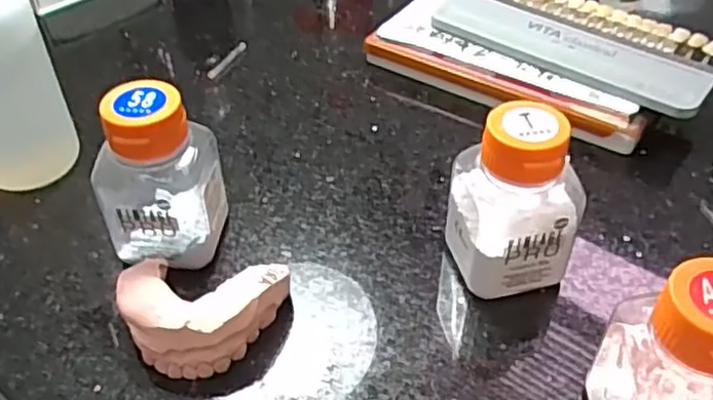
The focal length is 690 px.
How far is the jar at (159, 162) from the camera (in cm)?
27.4
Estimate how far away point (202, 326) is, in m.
0.245
